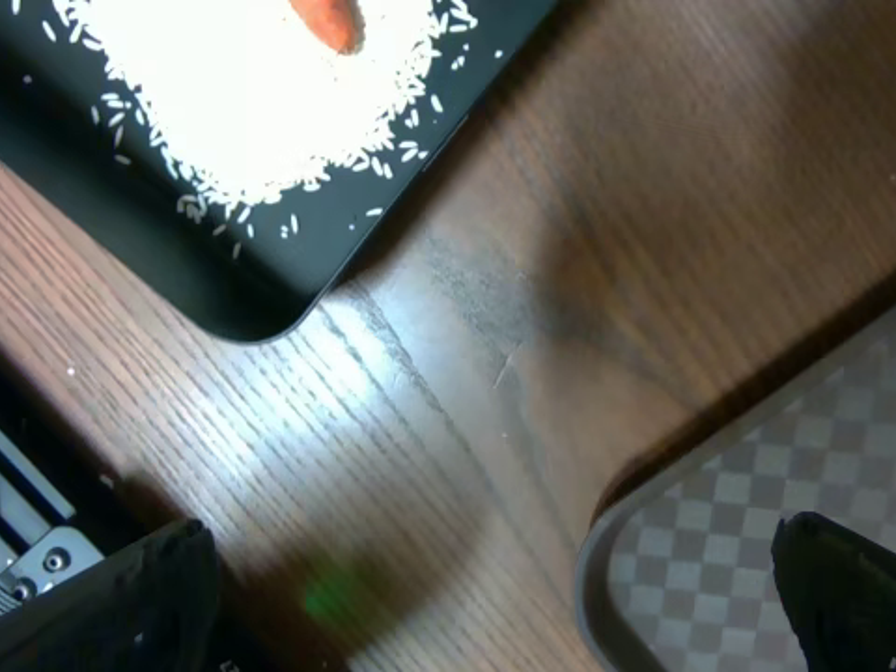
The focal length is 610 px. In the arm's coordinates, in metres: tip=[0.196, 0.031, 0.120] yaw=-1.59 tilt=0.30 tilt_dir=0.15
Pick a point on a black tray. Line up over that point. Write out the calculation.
Black tray: pixel (14, 83)
Going straight down, the gripper lands at: (506, 371)
Offset right in the image ≈ -0.181 m
Offset up in the image ≈ 0.103 m
Image right, in the arm's axes = (cos(yaw), sin(yaw)) = (cos(-1.59), sin(-1.59)) = (-0.019, -1.000)
Image up, in the arm's axes = (-sin(yaw), cos(yaw)) = (1.000, -0.019)
Move = offset right × image right + offset up × image up = -0.181 × (-0.019, -1.000) + 0.103 × (1.000, -0.019) = (0.106, 0.179) m
Goal = tip + move = (0.196, 0.031) + (0.106, 0.179) = (0.302, 0.210) m
Distance to move = √(0.106² + 0.179²) = 0.208 m
Already lined up (within 0.02 m)? 0.208 ≥ 0.02, so no
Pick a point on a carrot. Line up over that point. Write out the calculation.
Carrot: pixel (338, 36)
Going straight down, the gripper lands at: (506, 371)
Offset right in the image ≈ -0.056 m
Offset up in the image ≈ 0.114 m
Image right, in the arm's axes = (cos(yaw), sin(yaw)) = (cos(-1.59), sin(-1.59)) = (-0.019, -1.000)
Image up, in the arm's axes = (-sin(yaw), cos(yaw)) = (1.000, -0.019)
Move = offset right × image right + offset up × image up = -0.056 × (-0.019, -1.000) + 0.114 × (1.000, -0.019) = (0.115, 0.054) m
Goal = tip + move = (0.196, 0.031) + (0.115, 0.054) = (0.311, 0.085) m
Distance to move = √(0.115² + 0.054²) = 0.127 m
Already lined up (within 0.02 m)? 0.127 ≥ 0.02, so no
